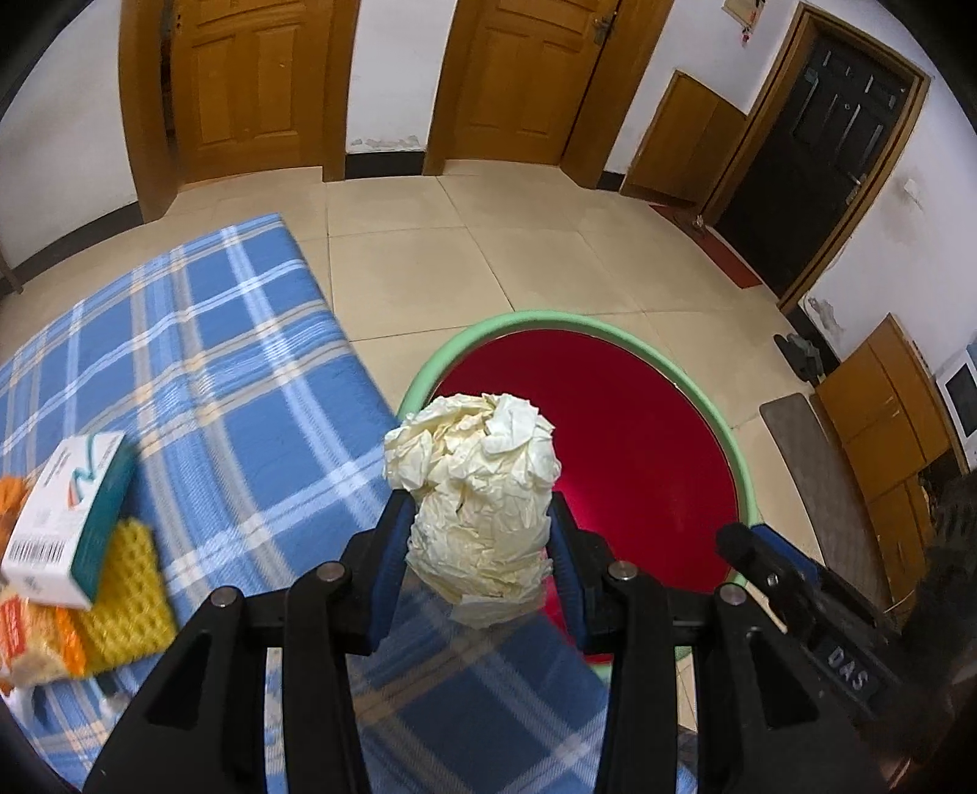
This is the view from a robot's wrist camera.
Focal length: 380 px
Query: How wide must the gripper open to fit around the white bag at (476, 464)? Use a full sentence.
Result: The white bag at (476, 464) is approximately 1.6 inches in width.
